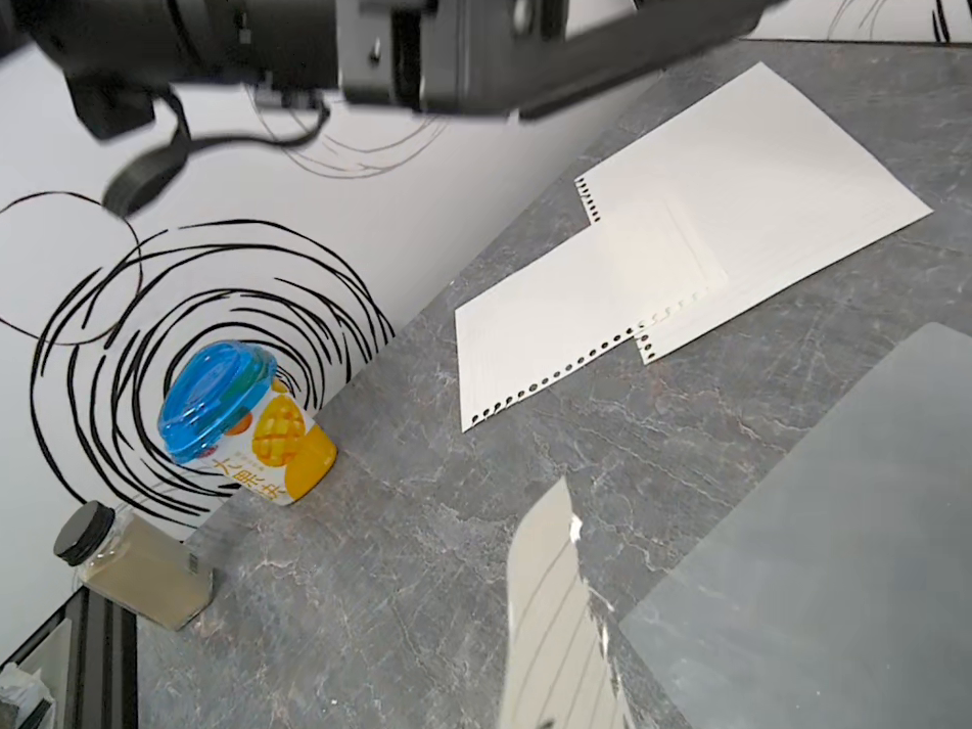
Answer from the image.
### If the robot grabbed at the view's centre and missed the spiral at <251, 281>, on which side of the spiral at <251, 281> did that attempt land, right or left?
right

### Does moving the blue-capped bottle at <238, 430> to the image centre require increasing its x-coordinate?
yes

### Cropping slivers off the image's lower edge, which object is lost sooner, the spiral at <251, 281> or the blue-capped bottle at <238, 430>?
the blue-capped bottle

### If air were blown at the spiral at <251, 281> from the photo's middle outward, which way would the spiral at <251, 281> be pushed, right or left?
left

